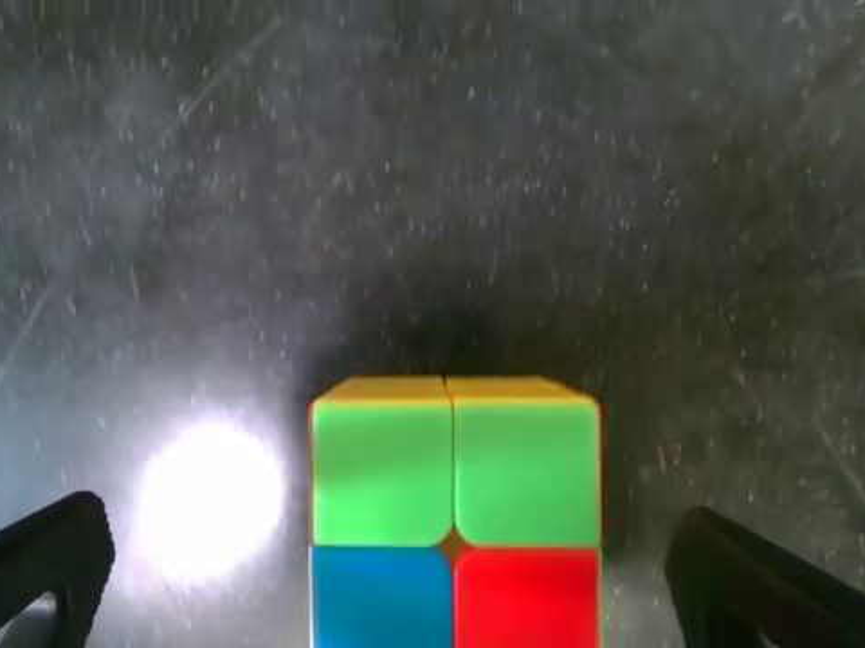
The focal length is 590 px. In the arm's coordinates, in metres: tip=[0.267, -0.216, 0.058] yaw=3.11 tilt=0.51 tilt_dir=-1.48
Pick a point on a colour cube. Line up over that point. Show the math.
Colour cube: pixel (455, 555)
Going straight down, the gripper lands at: (391, 510)
Gap right in the picture: about 0.010 m
Gap up in the picture: about -0.007 m
Picture right, in the arm's axes = (cos(yaw), sin(yaw)) = (cos(3.11), sin(3.11)) = (-1.000, 0.032)
Picture up, in the arm's axes = (-sin(yaw), cos(yaw)) = (-0.032, -1.000)
Move = gap right * picture right + gap up * picture up = 0.010 * (-1.000, 0.032) + (-0.007) * (-0.032, -1.000) = (-0.010, 0.007) m
Target = tip + move = (0.267, -0.216) + (-0.010, 0.007) = (0.257, -0.209) m
Distance to move = sqrt((-0.010)^2 + 0.007^2) = 0.012 m
Lined up before the move (within 0.02 m)? 0.012 < 0.02, so yes
